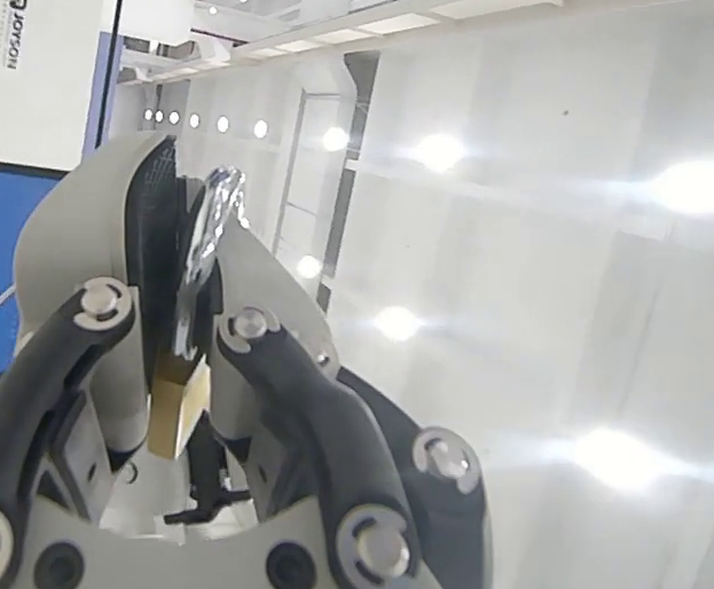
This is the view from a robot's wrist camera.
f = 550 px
the spot at pixel column 362, row 277 z-depth ... 11.20 m
viewer distance to the spot at pixel column 517, row 108 ... 8.67 m
the spot at pixel column 524, row 579 depth (from camera) ... 9.27 m
the spot at pixel column 566, row 378 range from camera ... 8.61 m
real distance the spot at pixel column 517, row 108 to the spot at pixel column 566, row 378 ... 3.82 m
